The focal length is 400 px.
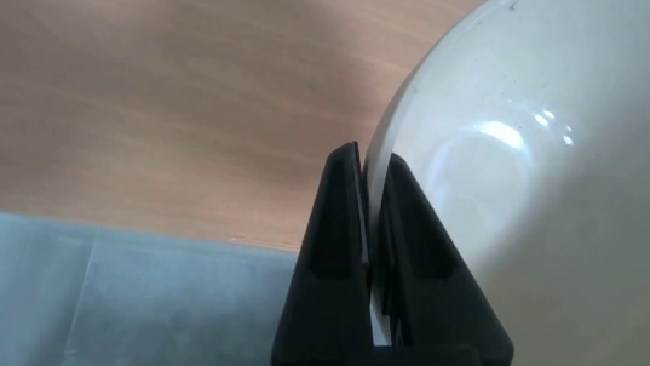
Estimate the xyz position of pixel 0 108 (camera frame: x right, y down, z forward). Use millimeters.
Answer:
(-180, -41, 222)

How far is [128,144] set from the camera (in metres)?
0.24

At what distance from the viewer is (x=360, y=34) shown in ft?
0.96

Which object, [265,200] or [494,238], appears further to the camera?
[265,200]

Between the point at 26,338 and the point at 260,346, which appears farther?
the point at 260,346

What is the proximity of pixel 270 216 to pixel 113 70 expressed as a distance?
13.0 cm

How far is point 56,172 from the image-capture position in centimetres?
22.6

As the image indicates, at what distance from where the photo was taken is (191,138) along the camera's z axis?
25.0 centimetres

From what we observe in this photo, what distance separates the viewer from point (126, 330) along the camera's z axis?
0.89m

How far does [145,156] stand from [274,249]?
0.10 meters

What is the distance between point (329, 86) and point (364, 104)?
29mm

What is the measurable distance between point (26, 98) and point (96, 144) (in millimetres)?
44

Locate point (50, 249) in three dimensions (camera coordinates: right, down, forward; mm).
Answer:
(-455, 109, 665)

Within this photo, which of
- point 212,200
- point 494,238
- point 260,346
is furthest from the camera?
point 260,346

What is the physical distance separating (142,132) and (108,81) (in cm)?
3.6

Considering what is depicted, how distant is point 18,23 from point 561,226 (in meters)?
0.31

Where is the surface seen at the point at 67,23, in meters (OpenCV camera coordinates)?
(-0.153, -0.095, 0.237)

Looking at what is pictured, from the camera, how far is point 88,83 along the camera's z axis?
0.24 metres

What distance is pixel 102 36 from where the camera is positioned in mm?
241

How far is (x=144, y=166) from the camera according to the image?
0.24m

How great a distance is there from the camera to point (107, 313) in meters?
0.88

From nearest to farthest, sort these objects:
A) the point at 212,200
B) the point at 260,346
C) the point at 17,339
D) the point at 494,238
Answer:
the point at 494,238
the point at 212,200
the point at 17,339
the point at 260,346
